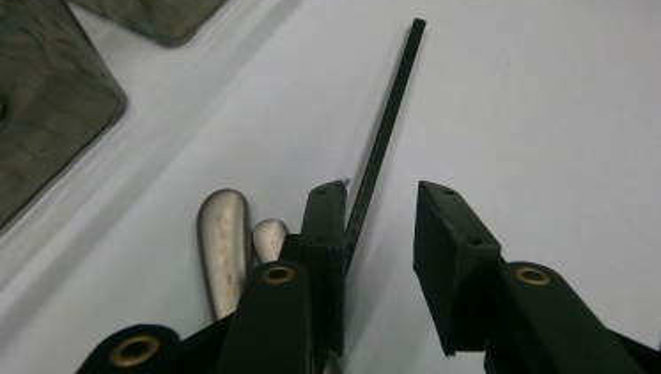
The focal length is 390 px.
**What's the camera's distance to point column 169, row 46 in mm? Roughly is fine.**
183 mm.

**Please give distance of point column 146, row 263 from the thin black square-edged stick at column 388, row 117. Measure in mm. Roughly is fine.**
110 mm.

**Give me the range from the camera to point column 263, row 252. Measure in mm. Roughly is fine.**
136 mm.

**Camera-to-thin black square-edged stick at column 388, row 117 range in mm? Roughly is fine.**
165 mm.

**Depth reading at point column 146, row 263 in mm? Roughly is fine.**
138 mm.

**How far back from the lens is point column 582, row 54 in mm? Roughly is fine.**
184 mm.

